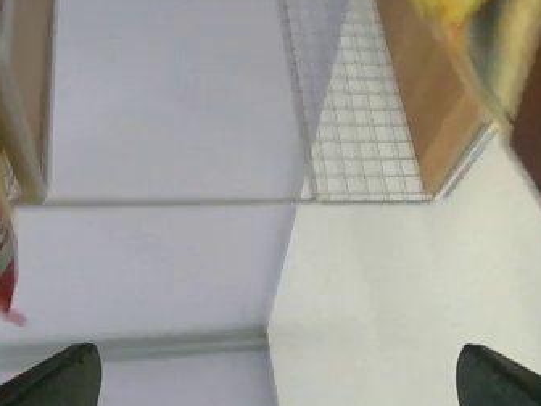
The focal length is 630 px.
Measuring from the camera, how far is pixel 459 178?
0.365 meters

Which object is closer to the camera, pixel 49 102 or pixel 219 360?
pixel 49 102

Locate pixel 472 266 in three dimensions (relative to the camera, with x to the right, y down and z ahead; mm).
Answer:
(114, 36, 350)

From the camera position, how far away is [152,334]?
1.009 metres

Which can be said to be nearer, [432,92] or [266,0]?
[432,92]

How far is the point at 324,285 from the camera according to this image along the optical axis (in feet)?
2.181

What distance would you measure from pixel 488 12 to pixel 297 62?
0.460m

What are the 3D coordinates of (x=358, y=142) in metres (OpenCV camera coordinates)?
(0.076, -0.051, 0.551)

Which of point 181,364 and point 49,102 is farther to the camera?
point 181,364

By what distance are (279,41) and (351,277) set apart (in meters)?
0.241

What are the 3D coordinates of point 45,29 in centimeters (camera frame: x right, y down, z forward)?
(-13.1, -10.0, 38.2)

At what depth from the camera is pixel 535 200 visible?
29.2 cm

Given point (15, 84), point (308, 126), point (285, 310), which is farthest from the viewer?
point (285, 310)

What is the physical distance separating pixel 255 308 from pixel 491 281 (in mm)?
697

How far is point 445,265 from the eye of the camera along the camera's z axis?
38.5cm

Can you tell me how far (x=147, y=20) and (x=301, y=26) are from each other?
14.4 cm

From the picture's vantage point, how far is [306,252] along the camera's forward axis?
737 mm

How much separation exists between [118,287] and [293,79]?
0.420 meters

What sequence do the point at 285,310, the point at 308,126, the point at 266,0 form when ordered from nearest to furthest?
the point at 266,0 < the point at 308,126 < the point at 285,310

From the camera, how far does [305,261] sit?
74.7 centimetres

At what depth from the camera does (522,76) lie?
202 millimetres

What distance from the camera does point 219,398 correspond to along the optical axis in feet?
3.236
